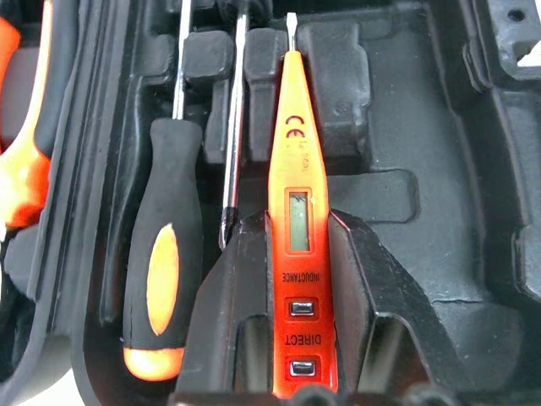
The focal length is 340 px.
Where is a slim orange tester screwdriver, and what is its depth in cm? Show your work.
Location: (305, 336)
Opposite edges: (269, 206), (328, 204)
Span in the image = sqrt((328 - 269)^2 + (206 - 204)^2) = 59 px
True span: about 1.6 cm
Distance from the camera = focal length * true span / span in the image = 340 * 1.6 / 59 = 9.2 cm
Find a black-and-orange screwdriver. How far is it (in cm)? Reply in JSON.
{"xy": [166, 251], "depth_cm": 10.2}
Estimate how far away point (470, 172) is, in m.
0.114
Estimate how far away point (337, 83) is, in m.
0.109
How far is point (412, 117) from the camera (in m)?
0.122
